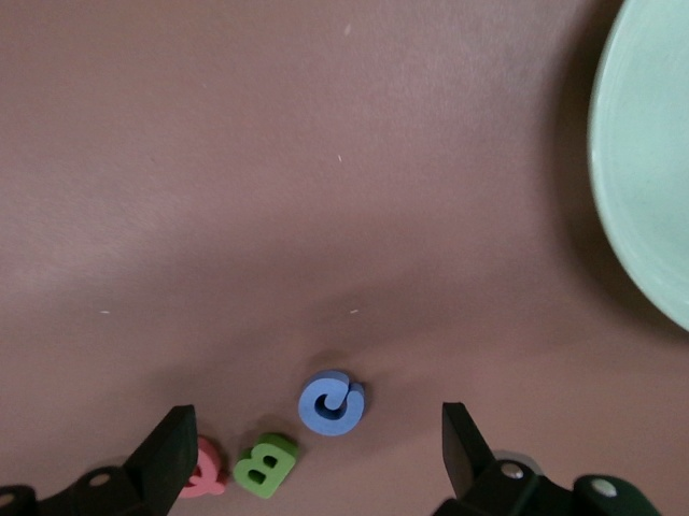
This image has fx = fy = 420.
[request] Give me the width of the blue curled letter at pixel <331, 403>, please.
[reply] It's about 0.032 meters across.
